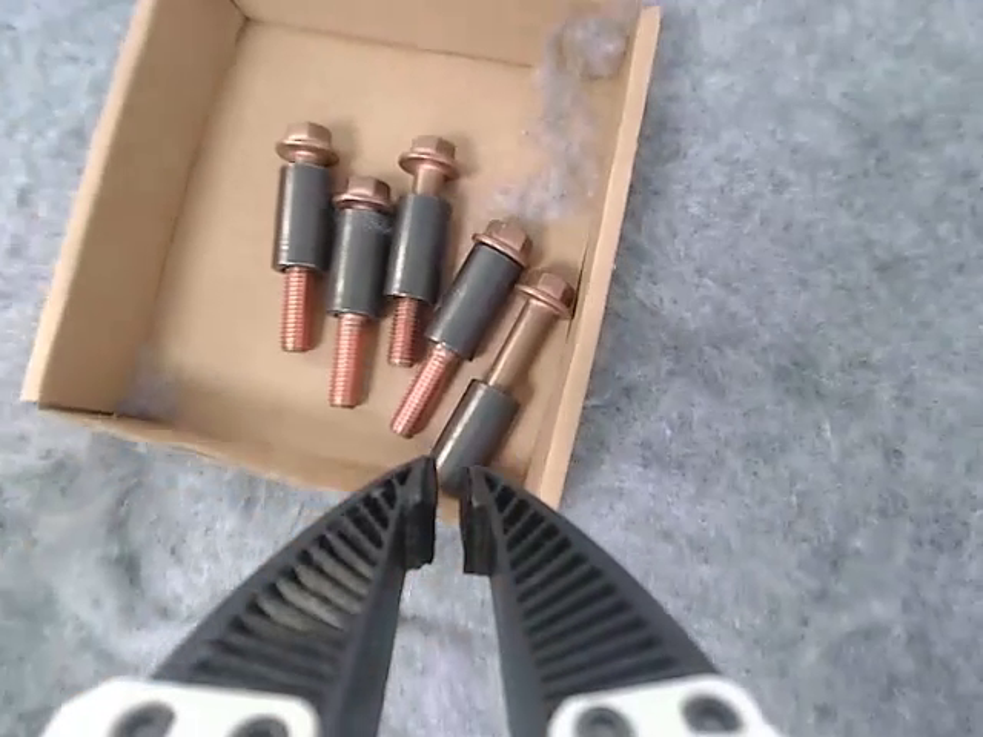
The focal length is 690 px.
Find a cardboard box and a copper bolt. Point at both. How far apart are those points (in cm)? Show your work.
Cardboard box: at (165, 277), depth: about 24.0 cm
Copper bolt: at (438, 367), depth: about 22.3 cm
Gap across the image: about 10.1 cm
Depth gap = 24.0 - 22.3 = 1.7 cm
Total distance = sqrt(gap across the image^2 + depth gap^2) = sqrt(10.1^2 + 1.7^2) = 10.2 cm
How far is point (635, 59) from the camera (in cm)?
20.4
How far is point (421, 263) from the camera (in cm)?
22.4
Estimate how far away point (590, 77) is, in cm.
23.0
